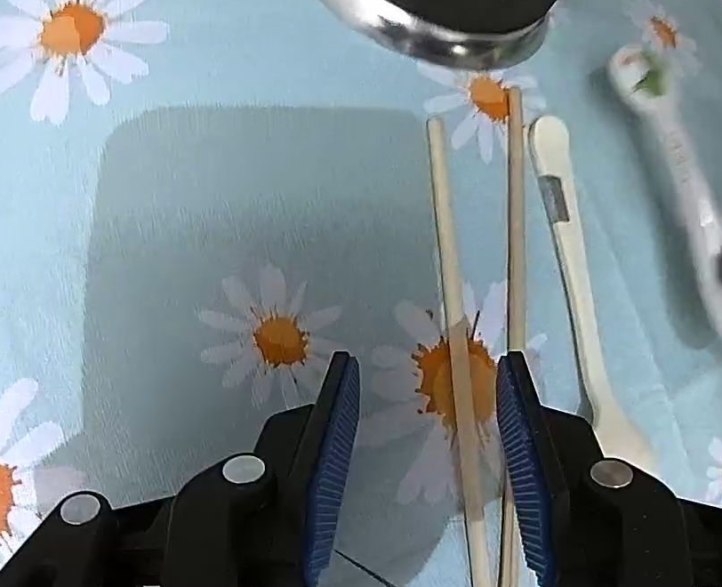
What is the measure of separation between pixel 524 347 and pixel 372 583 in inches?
3.29

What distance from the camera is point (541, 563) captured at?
7.5 cm

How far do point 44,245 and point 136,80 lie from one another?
5.6 centimetres

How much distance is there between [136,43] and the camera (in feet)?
0.486

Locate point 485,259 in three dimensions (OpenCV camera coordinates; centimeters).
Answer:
(3.8, -1.0, 16.7)

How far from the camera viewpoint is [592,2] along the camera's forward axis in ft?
0.766

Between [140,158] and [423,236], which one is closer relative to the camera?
[140,158]

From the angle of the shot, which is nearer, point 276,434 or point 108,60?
point 276,434

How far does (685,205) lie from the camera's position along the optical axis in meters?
0.175

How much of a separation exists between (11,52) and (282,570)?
16.0cm

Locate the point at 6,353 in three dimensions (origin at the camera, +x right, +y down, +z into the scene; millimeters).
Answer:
(-89, 17, 116)

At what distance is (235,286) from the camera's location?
0.140 m

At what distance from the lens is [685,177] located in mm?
174

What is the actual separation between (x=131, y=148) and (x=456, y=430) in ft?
0.390

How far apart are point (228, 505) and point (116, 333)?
0.069 m

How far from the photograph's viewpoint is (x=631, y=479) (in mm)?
74

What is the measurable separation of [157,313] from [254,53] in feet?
0.285

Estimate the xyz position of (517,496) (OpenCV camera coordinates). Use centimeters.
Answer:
(2.8, 3.8, 9.3)

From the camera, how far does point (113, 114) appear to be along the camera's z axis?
5.52 inches

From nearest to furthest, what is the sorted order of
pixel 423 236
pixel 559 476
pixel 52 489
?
pixel 559 476 < pixel 52 489 < pixel 423 236

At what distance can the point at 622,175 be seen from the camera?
0.658 feet

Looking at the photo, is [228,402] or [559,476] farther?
[228,402]

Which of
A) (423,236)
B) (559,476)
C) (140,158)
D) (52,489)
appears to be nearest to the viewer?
(559,476)
